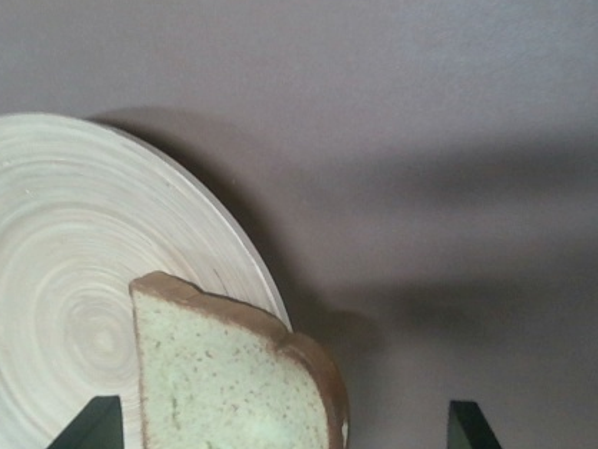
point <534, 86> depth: 0.26 m
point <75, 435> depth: 0.13 m
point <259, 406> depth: 0.29 m
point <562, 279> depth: 0.27 m
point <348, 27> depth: 0.28 m
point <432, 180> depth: 0.29 m
